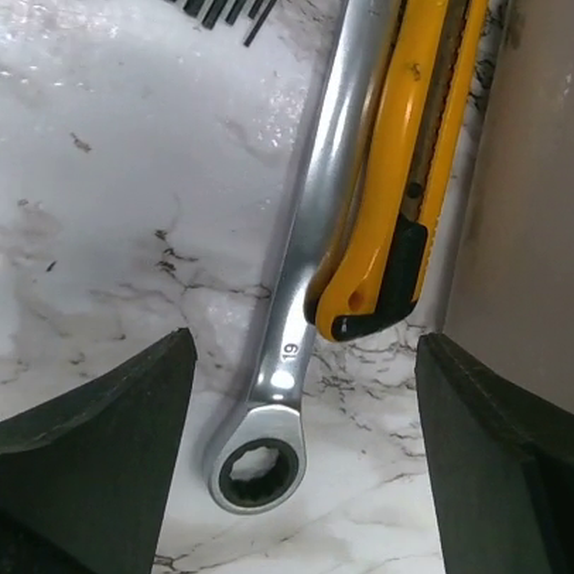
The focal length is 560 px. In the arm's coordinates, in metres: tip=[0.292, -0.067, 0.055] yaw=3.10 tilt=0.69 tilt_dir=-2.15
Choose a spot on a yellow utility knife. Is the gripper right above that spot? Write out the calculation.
Yellow utility knife: at (373, 289)
Where the gripper would land: (268, 305)
Error right in the picture ≈ 0.031 m
Error up in the picture ≈ 0.006 m
Picture right, in the arm's axes = (cos(yaw), sin(yaw)) = (cos(3.10), sin(3.10)) = (-0.999, 0.042)
Picture up, in the arm's axes = (-sin(yaw), cos(yaw)) = (-0.042, -0.999)
Move = error right * picture right + error up * picture up = 0.031 * (-0.999, 0.042) + 0.006 * (-0.042, -0.999) = (-0.031, -0.005) m
Goal = tip + move = (0.292, -0.067) + (-0.031, -0.005) = (0.261, -0.072) m
Length of the move = sqrt((-0.031)^2 + (-0.005)^2) = 0.031 m
Lined up (within 0.02 m)? 0.031 >= 0.02, so no
